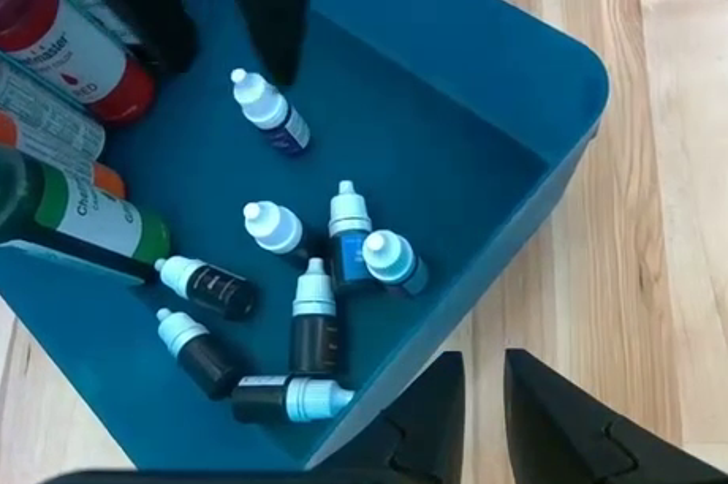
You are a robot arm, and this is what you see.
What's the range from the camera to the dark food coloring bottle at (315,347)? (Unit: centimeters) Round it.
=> 20 cm
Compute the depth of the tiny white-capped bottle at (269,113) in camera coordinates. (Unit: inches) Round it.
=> 8 in
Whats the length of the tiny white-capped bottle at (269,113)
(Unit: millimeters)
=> 47 mm
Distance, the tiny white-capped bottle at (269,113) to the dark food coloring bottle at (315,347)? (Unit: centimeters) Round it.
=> 10 cm
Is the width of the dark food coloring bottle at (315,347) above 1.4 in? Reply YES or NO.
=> NO
